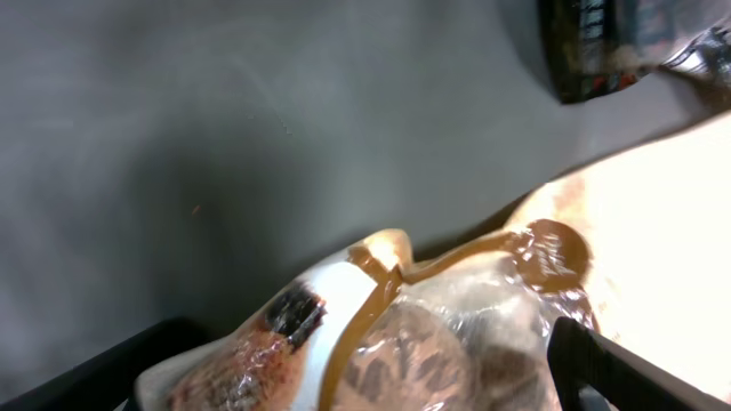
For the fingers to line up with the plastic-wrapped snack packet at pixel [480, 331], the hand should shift 3 centimetres right.
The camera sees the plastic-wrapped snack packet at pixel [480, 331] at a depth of 10 centimetres.
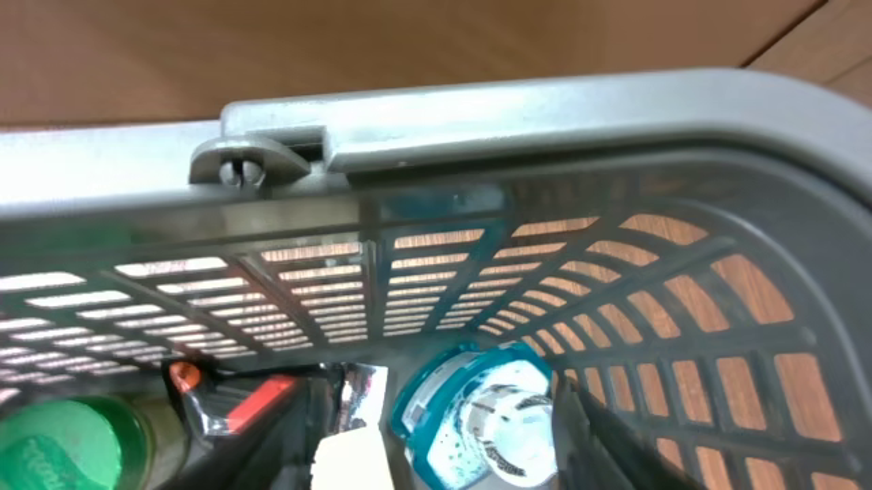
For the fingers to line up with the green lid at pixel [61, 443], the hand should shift 18 centimetres left.
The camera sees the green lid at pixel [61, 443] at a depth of 21 centimetres.
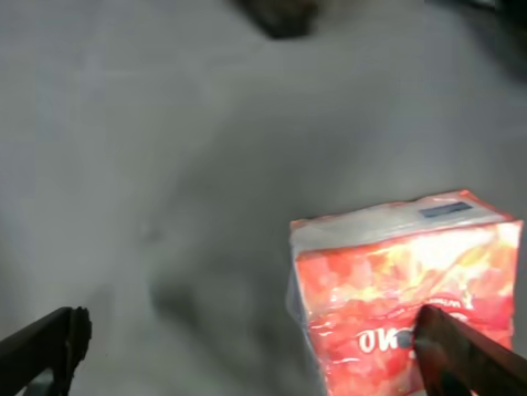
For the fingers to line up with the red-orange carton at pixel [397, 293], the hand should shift 4 centimetres right.
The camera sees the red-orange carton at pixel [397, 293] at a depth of 9 centimetres.
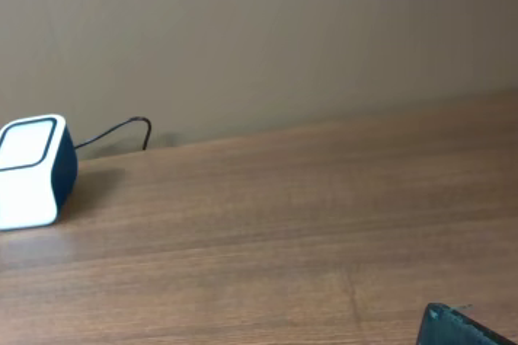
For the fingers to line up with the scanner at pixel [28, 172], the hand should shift 18 centimetres left.
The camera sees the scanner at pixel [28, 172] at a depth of 51 centimetres.
